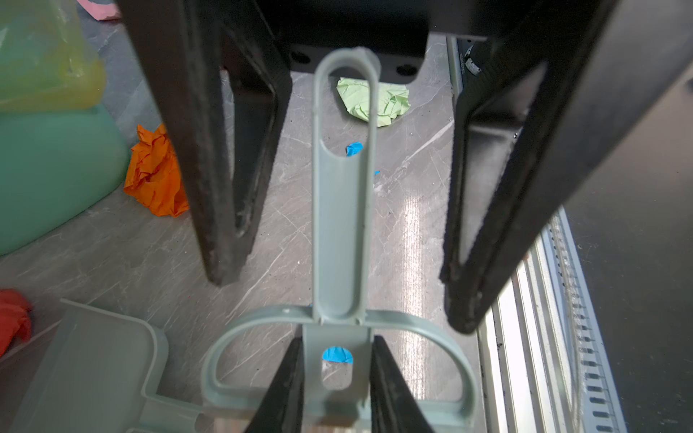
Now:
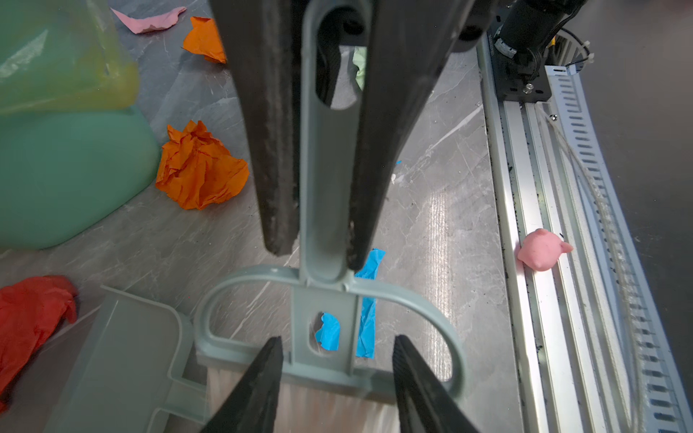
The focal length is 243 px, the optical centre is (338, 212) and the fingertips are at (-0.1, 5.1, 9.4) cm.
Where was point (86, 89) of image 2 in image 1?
[48, 89]
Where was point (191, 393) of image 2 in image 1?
[169, 411]
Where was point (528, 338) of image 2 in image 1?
[490, 338]
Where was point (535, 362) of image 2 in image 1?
[496, 359]
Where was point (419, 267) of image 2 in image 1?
[396, 273]
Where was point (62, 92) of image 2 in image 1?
[19, 93]
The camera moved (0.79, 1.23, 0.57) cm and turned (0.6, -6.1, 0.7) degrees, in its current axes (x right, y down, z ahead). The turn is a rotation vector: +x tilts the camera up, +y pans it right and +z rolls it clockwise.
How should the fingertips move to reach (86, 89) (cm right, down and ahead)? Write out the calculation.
Match in image 1: (48, 89)
Lens distortion: small
Corrected for the turn = (48, 89) rotated by (-0.6, 6.1, -0.7) degrees = (104, 108)
Parallax in y = 108 - 89 = 19 px
Pixels from centre = 108 - 212 = -104 px
Depth = (focal length * move down - pixels from centre * move ahead) / parallax = (243 * 1.23 - (-104) * 0.57) / 19 = (298.89 - (-59.28)) / 19 = 358.17 / 19 = 18.9 cm
Right of the camera ~ -19.7 cm
Down from the camera ~ -8.9 cm
Offset = (right, down, depth) - fingertips = (-19.7, -8.9, 18.9) - (-0.1, 5.1, 9.4) = (-19.6, -14.0, 9.5) cm
Would closing now pinch that exact spot? no
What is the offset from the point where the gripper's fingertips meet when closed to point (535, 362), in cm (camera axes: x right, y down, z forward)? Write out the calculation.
Match in image 1: (496, 359)
Lens distortion: small, but non-square pixels can throw off triangulation
Depth ~ 23.1 cm
Right of the camera ~ 18.8 cm
Down from the camera ~ 13.5 cm
Offset = (right, down, depth) - fingertips = (18.8, 13.5, 23.1) - (-0.1, 5.1, 9.4) = (18.9, 8.4, 13.7) cm
Would closing now pinch that exact spot? no
